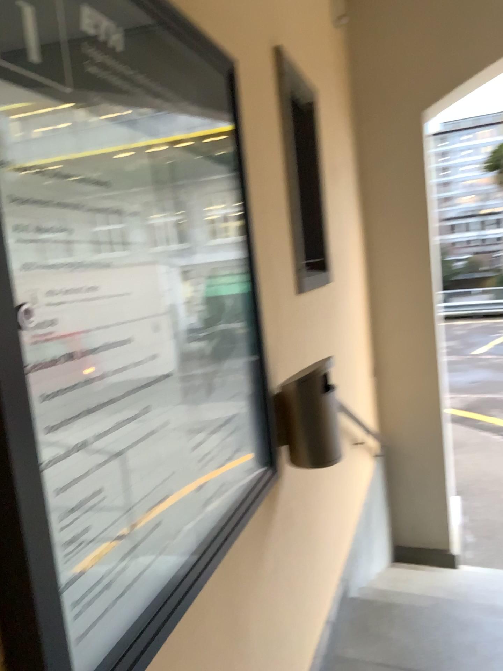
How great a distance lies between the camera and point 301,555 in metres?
2.01

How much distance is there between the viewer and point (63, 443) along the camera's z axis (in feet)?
2.48

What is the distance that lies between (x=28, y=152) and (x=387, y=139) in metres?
3.57

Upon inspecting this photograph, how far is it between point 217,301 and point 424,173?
2961mm

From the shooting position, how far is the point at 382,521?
11.6 feet

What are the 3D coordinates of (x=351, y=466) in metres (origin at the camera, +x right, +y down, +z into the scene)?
(0.50, 0.69, 2.81)

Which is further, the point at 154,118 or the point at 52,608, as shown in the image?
the point at 154,118

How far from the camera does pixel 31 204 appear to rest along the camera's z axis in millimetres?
721

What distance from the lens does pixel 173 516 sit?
1.05 meters

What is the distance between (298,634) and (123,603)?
128 cm

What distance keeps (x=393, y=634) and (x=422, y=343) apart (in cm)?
222

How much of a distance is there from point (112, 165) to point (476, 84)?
343 cm

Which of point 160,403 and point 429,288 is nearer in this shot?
point 160,403

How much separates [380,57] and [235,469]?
3.41m

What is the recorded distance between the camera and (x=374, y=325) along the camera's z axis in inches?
160

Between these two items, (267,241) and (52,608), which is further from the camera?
(267,241)

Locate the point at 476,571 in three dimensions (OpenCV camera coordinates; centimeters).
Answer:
(142, 152, 352)

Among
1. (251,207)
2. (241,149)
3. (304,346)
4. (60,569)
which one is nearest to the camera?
(60,569)

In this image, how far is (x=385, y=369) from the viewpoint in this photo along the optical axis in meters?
4.09

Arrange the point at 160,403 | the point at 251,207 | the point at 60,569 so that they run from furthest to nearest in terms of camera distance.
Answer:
1. the point at 251,207
2. the point at 160,403
3. the point at 60,569

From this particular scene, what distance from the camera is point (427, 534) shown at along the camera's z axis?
415cm

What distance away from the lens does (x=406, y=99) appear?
150 inches

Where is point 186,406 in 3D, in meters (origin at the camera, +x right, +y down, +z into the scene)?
(-0.13, 0.16, 1.14)
